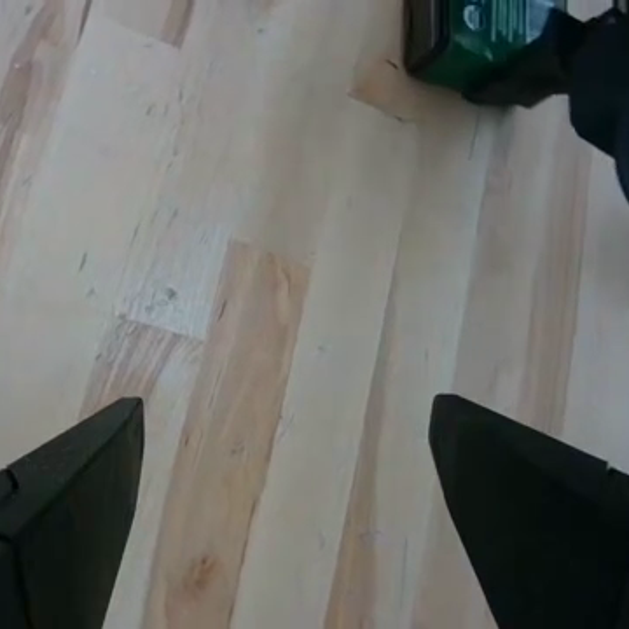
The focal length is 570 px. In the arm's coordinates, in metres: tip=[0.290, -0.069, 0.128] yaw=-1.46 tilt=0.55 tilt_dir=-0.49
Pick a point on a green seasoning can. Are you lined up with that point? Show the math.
Green seasoning can: pixel (465, 34)
Where the gripper would land: (156, 396)
Offset right in the image: about 0.149 m
Offset up in the image: about 0.178 m
Image right, in the arm's axes = (cos(yaw), sin(yaw)) = (cos(-1.46), sin(-1.46)) = (0.111, -0.994)
Image up, in the arm's axes = (-sin(yaw), cos(yaw)) = (0.994, 0.111)
Move = offset right * image right + offset up * image up = 0.149 * (0.111, -0.994) + 0.178 * (0.994, 0.111) = (0.193, -0.128) m
Goal = tip + move = (0.290, -0.069) + (0.193, -0.128) = (0.483, -0.197) m
Length of the move = sqrt(0.193^2 + (-0.128)^2) = 0.232 m
Lined up (within 0.02 m)? 0.232 >= 0.02, so no
